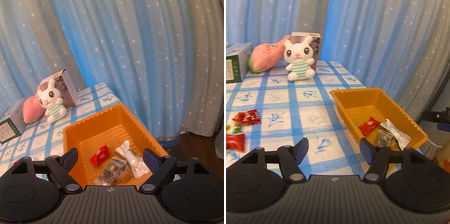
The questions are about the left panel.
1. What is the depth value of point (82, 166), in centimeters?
Its depth is about 33.6 cm.
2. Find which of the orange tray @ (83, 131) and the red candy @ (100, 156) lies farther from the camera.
The orange tray is farther.
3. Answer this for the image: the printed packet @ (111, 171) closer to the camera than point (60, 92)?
yes
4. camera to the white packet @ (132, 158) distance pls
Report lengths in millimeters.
That's 297 mm.
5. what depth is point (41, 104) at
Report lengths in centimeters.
57.3 cm from the camera.
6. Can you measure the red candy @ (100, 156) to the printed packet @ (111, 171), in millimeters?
Roughly 59 mm.
